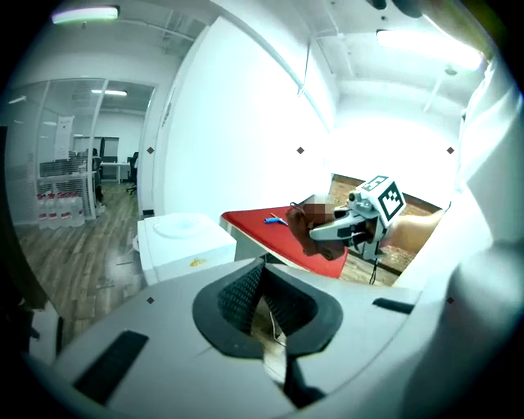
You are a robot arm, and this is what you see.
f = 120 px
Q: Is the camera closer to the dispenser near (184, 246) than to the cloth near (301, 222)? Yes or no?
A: no
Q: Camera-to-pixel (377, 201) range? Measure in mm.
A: Roughly 163 millimeters.
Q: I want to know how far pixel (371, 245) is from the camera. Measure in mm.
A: Pixel (371, 245) sits about 185 millimeters away.
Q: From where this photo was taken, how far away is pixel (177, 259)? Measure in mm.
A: The camera is 267 millimeters from pixel (177, 259).
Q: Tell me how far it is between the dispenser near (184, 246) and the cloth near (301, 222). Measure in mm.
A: I get 323 millimeters.
